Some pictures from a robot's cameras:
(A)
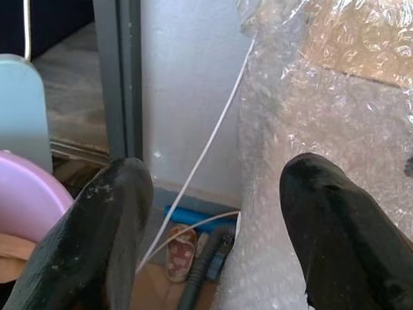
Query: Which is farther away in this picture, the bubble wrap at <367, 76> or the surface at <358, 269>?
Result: bubble wrap at <367, 76>
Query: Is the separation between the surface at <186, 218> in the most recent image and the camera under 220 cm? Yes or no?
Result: yes
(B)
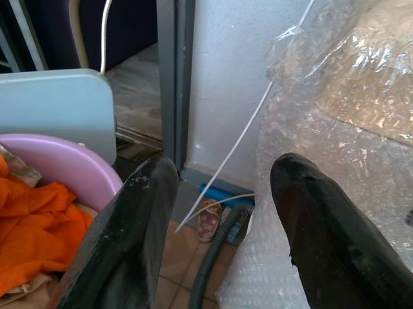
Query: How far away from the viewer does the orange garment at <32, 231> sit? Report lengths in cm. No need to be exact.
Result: 31
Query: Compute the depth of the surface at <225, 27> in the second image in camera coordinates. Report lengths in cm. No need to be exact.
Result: 69
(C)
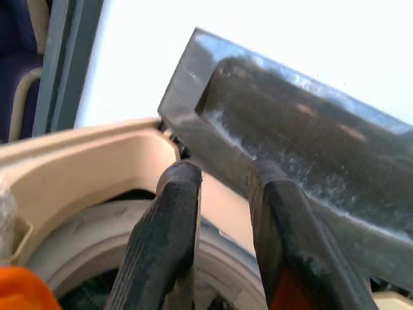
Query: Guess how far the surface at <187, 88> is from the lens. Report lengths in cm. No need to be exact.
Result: 37
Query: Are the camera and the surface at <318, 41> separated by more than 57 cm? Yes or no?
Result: no
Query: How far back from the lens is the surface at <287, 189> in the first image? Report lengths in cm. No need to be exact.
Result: 10
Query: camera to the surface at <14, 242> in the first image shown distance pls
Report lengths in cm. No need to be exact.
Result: 38
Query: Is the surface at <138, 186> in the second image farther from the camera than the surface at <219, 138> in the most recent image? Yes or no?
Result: no
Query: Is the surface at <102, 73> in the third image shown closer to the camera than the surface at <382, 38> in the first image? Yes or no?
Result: no
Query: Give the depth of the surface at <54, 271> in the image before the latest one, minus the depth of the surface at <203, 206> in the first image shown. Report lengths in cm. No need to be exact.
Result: -69
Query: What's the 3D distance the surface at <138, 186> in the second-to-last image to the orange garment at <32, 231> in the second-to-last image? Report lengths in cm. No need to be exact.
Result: 32
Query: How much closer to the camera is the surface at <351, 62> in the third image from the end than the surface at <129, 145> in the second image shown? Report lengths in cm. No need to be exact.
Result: 103
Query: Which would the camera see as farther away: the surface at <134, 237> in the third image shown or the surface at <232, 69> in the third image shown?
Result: surface at <232, 69> in the third image shown
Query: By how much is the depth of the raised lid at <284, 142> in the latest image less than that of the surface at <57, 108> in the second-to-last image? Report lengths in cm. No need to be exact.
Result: 6
